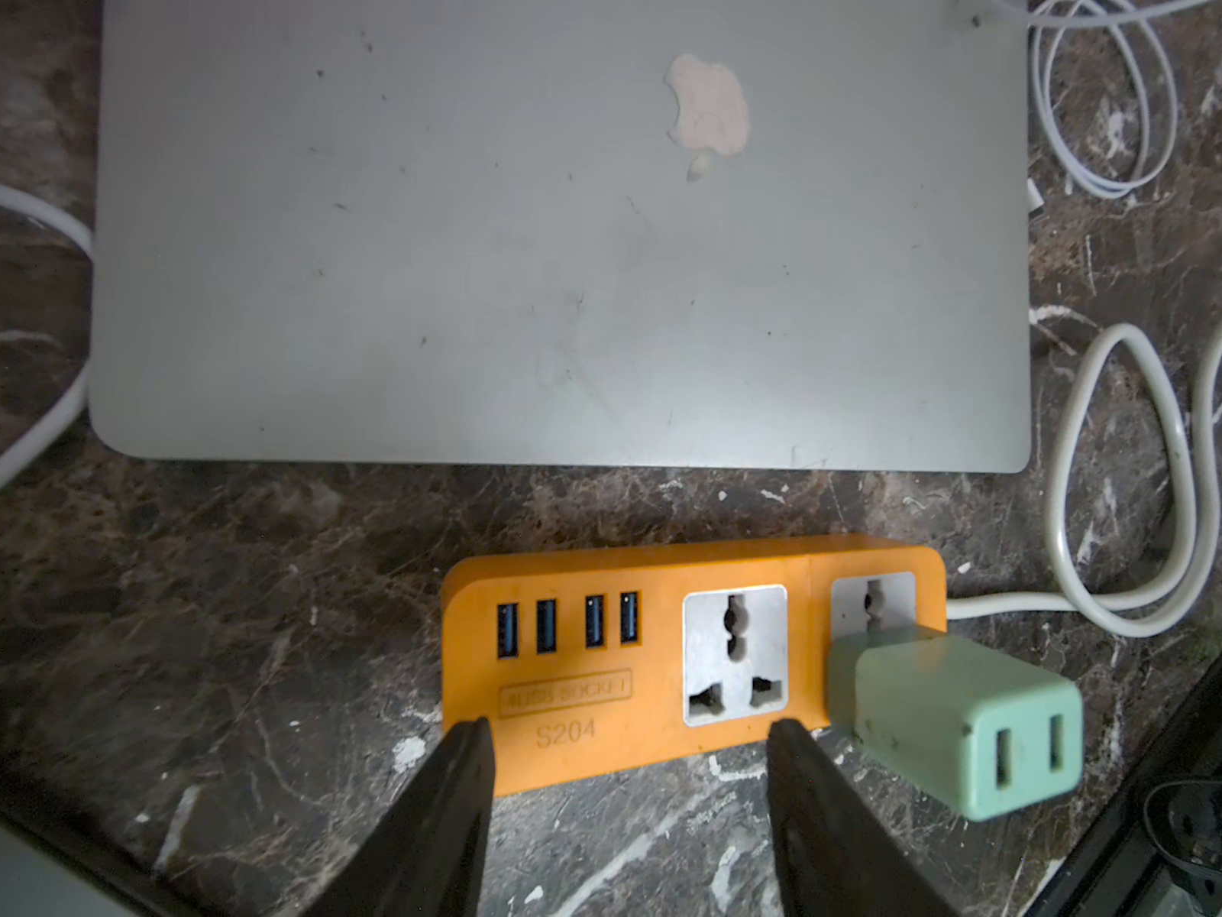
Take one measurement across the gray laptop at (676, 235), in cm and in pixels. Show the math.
True span: about 30.2 cm
Endpoints: (96, 235), (1026, 235)
Apparent span = 1026 - 96 = 930 px
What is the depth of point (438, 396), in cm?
13.5
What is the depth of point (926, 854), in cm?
20.6
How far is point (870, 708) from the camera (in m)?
0.136
